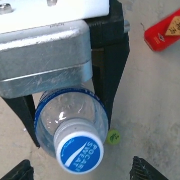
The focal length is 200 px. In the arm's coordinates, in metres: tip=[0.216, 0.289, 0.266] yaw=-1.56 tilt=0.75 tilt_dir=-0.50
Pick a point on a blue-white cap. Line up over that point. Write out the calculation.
Blue-white cap: pixel (80, 153)
Where the gripper would land: (66, 162)
Offset right in the picture ≈ 0.007 m
Offset up in the picture ≈ 0.005 m
Picture right, in the arm's axes = (cos(yaw), sin(yaw)) = (cos(-1.56), sin(-1.56)) = (0.011, -1.000)
Picture up, in the arm's axes = (-sin(yaw), cos(yaw)) = (1.000, 0.011)
Move = offset right * picture right + offset up * picture up = 0.007 * (0.011, -1.000) + 0.005 * (1.000, 0.011) = (0.005, -0.007) m
Goal = tip + move = (0.216, 0.289) + (0.005, -0.007) = (0.221, 0.282) m
Distance to move = sqrt(0.005^2 + (-0.007)^2) = 0.009 m
Lined up before moving (within 0.02 m)? 0.009 < 0.02, so yes
